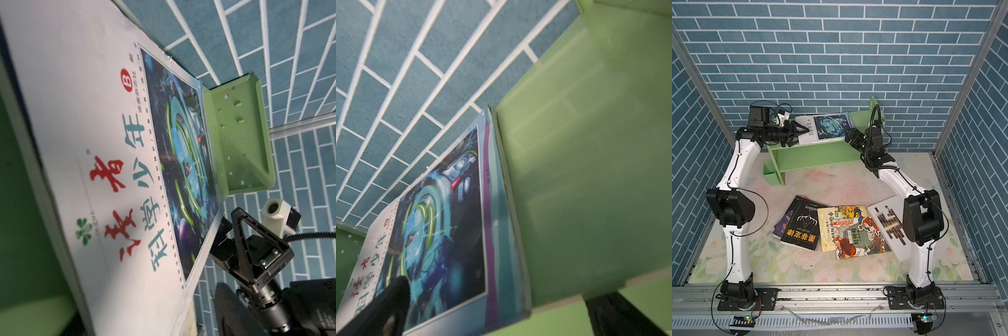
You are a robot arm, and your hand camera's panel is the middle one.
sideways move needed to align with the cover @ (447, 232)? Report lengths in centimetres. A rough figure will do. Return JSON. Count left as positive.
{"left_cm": 4}

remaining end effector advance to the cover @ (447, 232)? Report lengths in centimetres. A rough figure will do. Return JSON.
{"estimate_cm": 6}

